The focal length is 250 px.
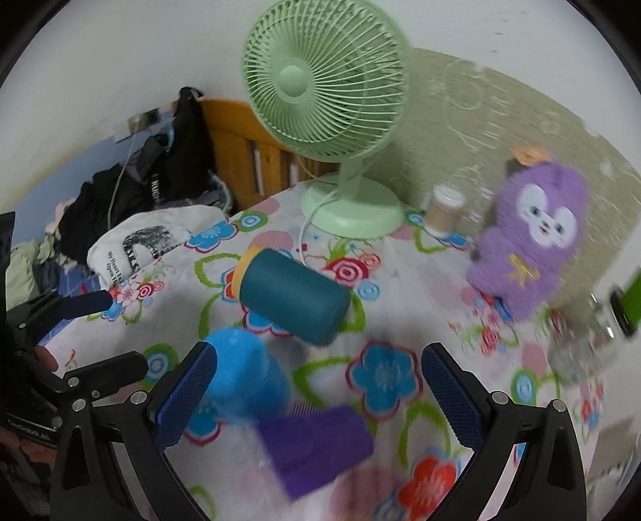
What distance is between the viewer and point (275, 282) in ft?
0.723

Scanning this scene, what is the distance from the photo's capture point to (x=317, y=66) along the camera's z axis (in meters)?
0.169

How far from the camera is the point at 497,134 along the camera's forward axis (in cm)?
23.9

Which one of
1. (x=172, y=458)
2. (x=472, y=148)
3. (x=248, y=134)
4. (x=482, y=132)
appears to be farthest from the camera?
(x=248, y=134)

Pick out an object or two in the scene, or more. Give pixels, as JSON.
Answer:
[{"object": "purple cup", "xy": [316, 444]}]

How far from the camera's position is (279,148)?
1.770 ft

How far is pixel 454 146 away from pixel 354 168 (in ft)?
0.548

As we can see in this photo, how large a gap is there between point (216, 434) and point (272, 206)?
13.45 inches

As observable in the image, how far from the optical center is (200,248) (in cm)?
32.8

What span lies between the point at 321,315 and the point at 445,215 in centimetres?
26.2

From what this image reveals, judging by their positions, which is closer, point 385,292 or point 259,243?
point 385,292

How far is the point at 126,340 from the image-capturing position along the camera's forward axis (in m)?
0.223

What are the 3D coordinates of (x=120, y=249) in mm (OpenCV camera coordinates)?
(-430, -54, 407)

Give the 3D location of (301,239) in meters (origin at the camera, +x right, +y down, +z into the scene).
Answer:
(-0.024, -0.048, 0.343)

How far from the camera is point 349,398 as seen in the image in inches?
8.11

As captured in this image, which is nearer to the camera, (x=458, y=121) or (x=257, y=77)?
(x=257, y=77)

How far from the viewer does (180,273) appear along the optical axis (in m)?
0.297

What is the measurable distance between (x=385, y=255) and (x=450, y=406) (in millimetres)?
271
